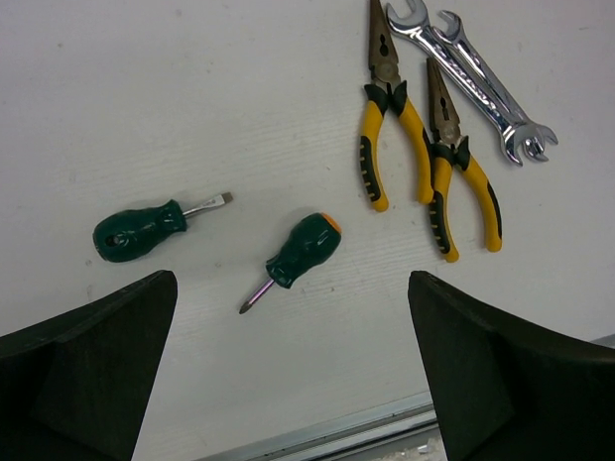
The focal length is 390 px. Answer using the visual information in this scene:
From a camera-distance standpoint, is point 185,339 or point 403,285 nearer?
point 185,339

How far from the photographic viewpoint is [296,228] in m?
0.276

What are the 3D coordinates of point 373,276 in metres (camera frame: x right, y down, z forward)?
(0.053, 0.036, 0.309)

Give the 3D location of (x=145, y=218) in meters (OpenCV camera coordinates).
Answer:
(-0.107, -0.008, 0.255)

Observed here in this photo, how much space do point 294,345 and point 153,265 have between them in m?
0.123

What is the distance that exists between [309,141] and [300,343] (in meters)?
0.157

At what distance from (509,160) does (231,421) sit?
0.306 metres

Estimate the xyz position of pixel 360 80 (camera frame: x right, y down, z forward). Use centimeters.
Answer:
(4.1, -11.5, 29.9)

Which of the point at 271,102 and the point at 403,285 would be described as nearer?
the point at 271,102

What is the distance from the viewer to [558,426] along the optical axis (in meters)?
0.063

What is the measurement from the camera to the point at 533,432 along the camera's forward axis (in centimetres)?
7.0

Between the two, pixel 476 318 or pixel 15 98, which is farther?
pixel 15 98

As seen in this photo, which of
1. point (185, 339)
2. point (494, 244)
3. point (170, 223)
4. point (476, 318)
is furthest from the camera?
point (494, 244)

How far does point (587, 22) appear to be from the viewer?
0.327m

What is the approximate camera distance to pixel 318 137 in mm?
296

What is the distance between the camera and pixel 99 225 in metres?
0.251

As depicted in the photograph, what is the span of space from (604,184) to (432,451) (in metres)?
0.275

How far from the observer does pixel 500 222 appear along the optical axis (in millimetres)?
310

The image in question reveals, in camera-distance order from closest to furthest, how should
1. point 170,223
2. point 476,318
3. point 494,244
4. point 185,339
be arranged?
point 476,318 → point 170,223 → point 185,339 → point 494,244

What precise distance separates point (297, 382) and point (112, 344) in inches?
8.90

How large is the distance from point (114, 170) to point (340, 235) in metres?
0.168

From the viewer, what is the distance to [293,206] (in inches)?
11.64

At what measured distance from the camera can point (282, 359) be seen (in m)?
0.301
